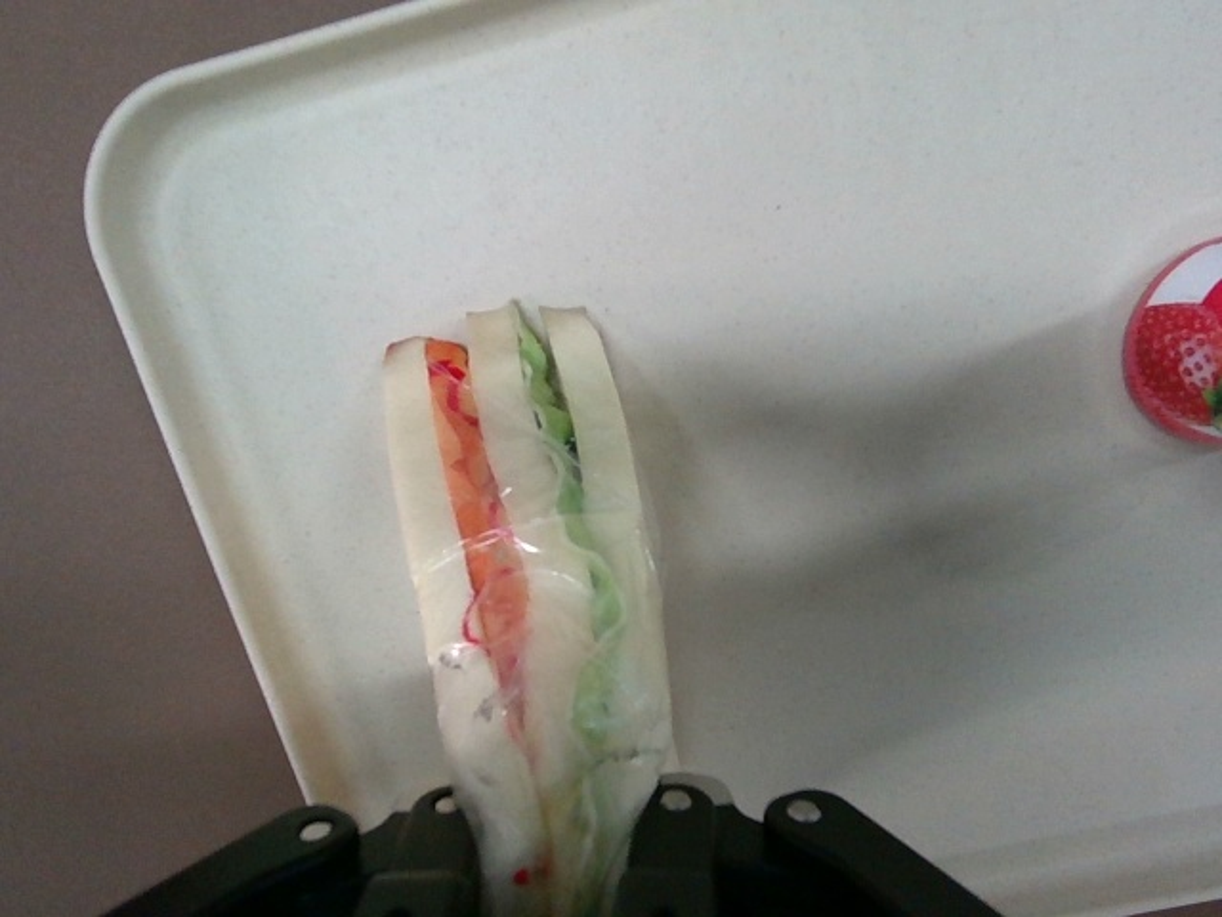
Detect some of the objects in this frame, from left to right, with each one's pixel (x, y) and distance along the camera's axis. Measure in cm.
1. white tray: [862, 281]; 17.8 cm
2. round strawberry container: [1173, 339]; 16.4 cm

